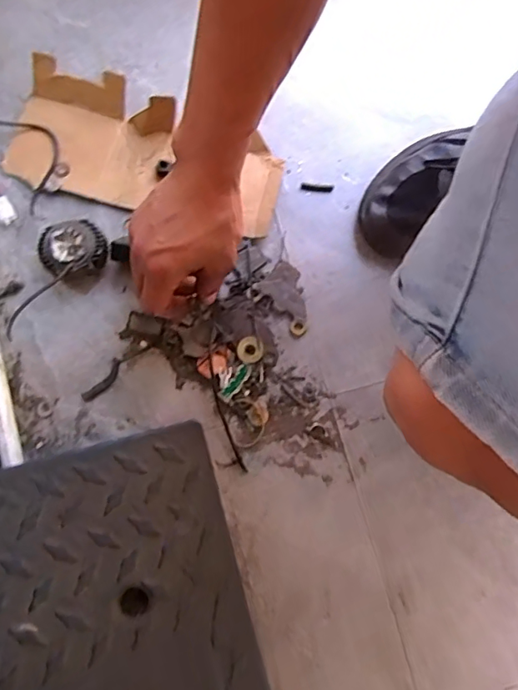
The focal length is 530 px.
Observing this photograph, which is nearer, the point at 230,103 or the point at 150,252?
the point at 230,103

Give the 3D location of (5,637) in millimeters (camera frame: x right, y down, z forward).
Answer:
(-213, 246, 435)

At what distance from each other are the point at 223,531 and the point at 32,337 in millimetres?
282

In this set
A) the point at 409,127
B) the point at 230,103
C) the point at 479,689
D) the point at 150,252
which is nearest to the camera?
the point at 230,103

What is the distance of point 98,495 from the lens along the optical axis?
48.4 cm

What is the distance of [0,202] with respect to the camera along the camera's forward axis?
57.3cm

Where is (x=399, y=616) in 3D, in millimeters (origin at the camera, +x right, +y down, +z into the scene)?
(135, 262, 506)

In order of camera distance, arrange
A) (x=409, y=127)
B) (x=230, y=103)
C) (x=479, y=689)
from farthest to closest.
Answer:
(x=409, y=127), (x=479, y=689), (x=230, y=103)

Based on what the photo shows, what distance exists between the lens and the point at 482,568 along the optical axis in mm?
513

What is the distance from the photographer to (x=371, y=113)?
1.992 ft

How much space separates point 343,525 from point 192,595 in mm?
160

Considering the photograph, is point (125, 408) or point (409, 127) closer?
point (125, 408)

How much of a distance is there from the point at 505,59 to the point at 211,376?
0.466m

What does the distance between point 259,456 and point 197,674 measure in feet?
0.663

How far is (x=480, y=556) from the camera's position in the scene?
1.681 ft

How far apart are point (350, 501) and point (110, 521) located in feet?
0.764

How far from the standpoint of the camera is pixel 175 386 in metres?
0.545

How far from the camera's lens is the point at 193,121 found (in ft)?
1.293

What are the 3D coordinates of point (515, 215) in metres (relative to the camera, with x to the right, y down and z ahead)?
(0.113, -0.057, 0.235)

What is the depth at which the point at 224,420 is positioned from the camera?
542 millimetres

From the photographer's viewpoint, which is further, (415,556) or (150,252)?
(415,556)

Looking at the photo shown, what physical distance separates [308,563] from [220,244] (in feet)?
1.042

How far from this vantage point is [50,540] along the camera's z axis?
0.463 m
